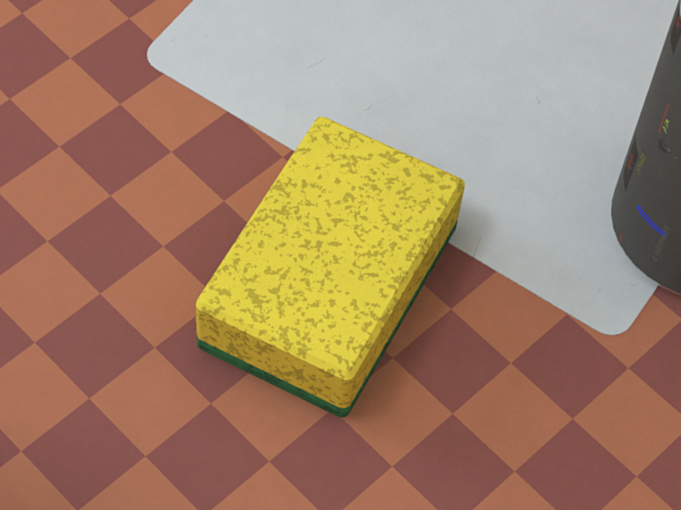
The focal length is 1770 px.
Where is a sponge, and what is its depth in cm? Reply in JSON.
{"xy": [329, 265], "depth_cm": 58.3}
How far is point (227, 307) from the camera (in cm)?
57.3
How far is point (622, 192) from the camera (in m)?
0.612
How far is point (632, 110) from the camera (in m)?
0.661
